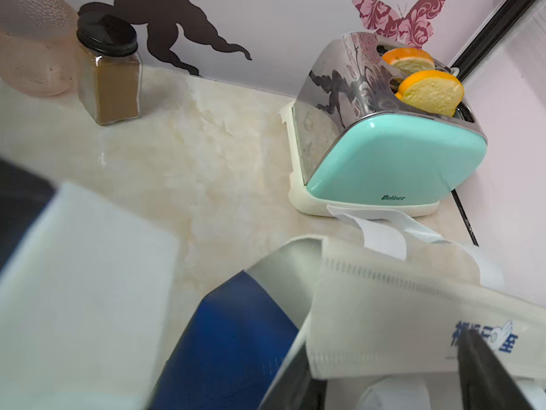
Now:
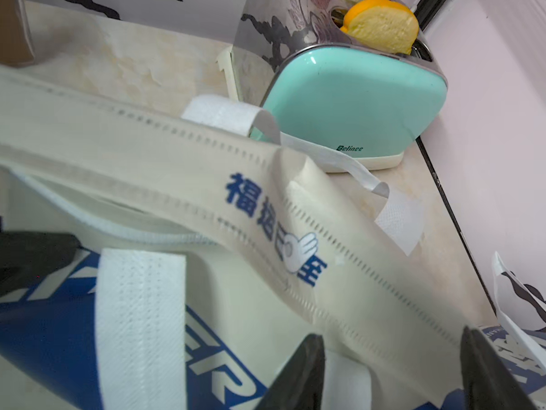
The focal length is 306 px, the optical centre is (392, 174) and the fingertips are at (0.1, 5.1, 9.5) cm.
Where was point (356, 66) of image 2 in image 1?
[409, 129]
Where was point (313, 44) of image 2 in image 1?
[373, 111]
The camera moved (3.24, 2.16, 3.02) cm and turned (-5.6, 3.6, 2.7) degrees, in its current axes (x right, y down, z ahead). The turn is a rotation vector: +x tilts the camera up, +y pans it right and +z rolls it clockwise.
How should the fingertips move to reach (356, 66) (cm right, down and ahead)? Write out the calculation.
In image 1: (409, 129)
Lens distortion: small, but non-square pixels can throw off triangulation
Estimated depth ≈ 31.1 cm
Right of the camera ≈ -3.6 cm
Down from the camera ≈ -10.3 cm
From the fingertips = (right, down, depth) − fingertips = (-3.6, -10.3, 31.1) − (0.1, 5.1, 9.5) = (-3.7, -15.4, 21.6) cm
Between the fingers? no
